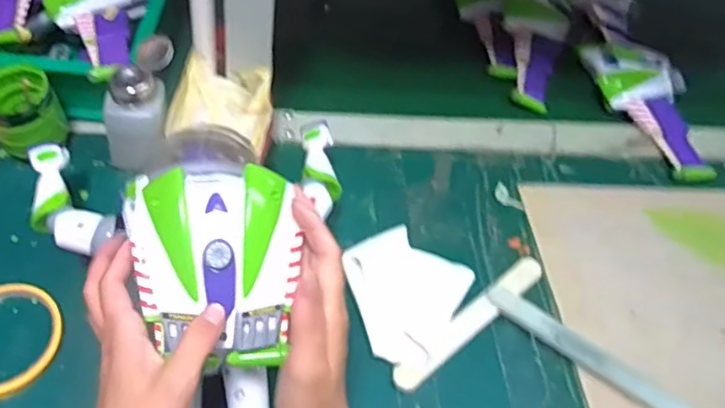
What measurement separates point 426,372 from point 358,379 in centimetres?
5.4

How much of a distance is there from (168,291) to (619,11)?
66.6 cm

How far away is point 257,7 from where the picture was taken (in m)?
0.472

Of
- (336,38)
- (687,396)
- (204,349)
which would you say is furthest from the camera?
(336,38)

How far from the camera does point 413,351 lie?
498 mm

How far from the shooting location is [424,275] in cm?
54.3

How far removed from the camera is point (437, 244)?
57.3 centimetres

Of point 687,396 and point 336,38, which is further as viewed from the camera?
point 336,38

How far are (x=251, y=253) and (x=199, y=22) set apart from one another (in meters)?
0.235

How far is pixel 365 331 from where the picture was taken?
50.1 centimetres

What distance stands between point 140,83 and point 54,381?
249 mm

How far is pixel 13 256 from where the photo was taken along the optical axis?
48.0 centimetres

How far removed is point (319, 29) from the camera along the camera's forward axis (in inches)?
38.16

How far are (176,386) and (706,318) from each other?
457 millimetres

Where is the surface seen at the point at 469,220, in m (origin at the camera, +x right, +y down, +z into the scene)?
(0.097, 0.014, 0.594)

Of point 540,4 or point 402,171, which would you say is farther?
point 540,4

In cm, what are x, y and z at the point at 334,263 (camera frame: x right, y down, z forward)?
(-1.8, 3.4, 35.8)

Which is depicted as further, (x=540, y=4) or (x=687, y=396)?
(x=540, y=4)

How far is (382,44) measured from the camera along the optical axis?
0.969 meters

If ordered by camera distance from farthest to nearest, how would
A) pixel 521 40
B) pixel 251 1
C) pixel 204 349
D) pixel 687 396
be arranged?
pixel 521 40 > pixel 687 396 > pixel 251 1 > pixel 204 349

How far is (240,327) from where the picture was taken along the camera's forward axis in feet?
1.165

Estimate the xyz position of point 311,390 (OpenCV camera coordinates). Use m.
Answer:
(-0.029, 0.099, 0.326)

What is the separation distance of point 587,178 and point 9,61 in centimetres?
58.4
